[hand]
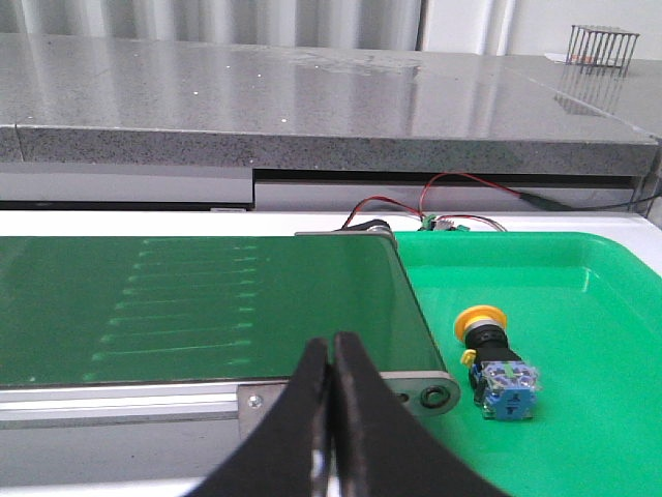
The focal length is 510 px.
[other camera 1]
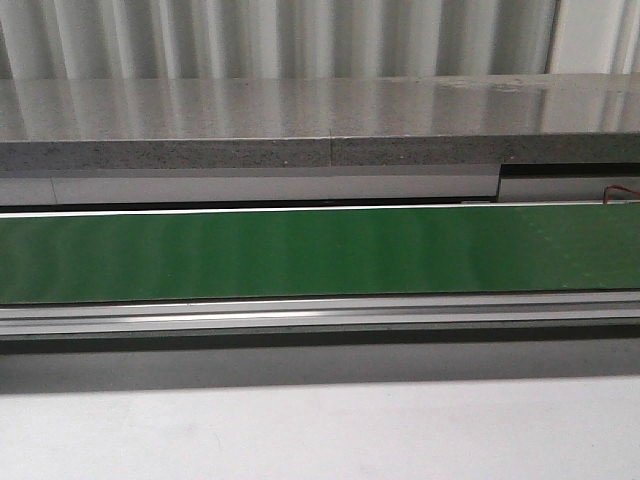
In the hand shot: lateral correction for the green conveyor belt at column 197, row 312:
8 cm left.
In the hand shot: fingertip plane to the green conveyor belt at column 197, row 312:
17 cm.
